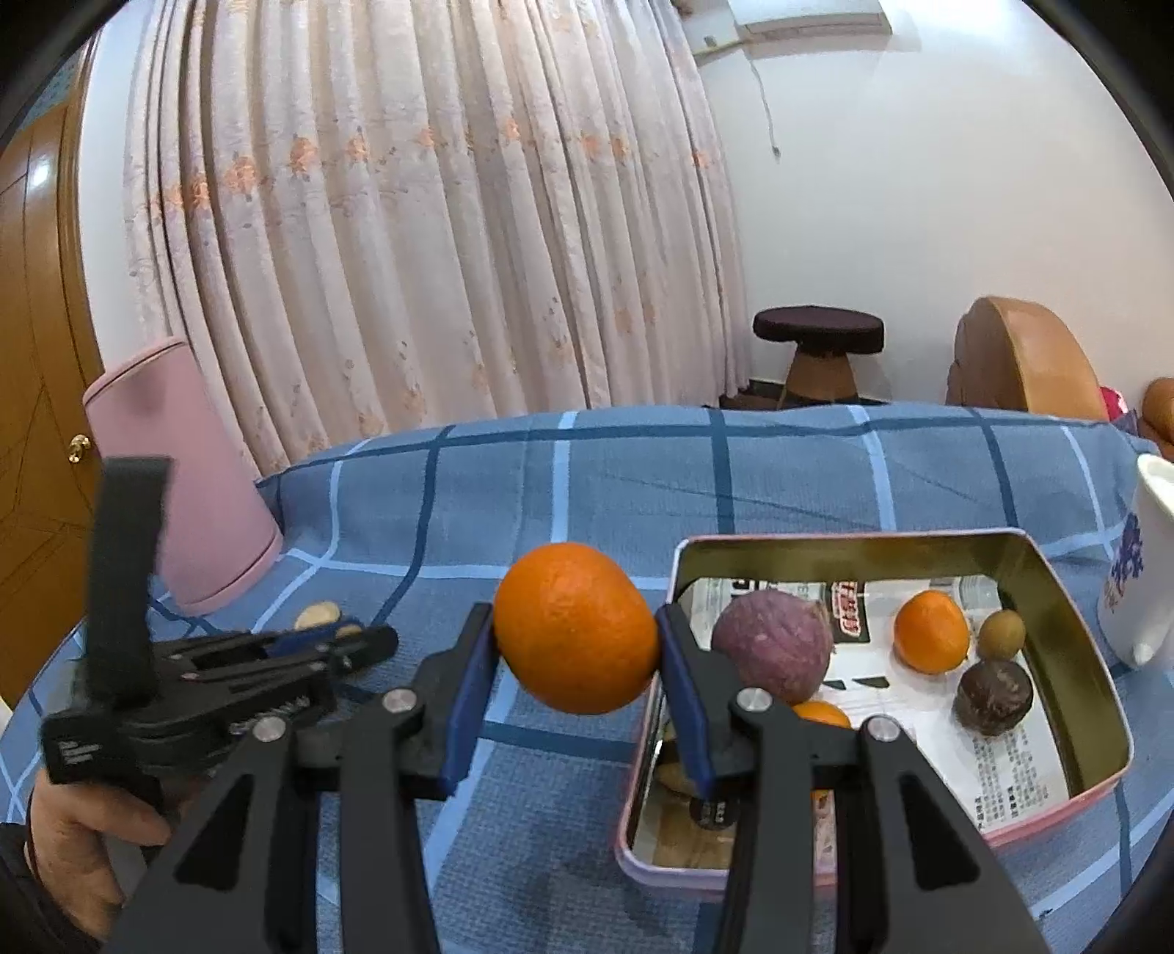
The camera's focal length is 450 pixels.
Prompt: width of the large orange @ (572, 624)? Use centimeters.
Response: 3.6 cm

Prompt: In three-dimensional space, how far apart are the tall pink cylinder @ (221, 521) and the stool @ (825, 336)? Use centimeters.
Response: 196.5 cm

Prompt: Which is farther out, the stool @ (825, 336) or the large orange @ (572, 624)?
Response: the stool

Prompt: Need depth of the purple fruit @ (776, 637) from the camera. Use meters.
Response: 0.143 m

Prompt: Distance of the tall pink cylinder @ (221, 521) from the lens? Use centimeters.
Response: 29.7 cm

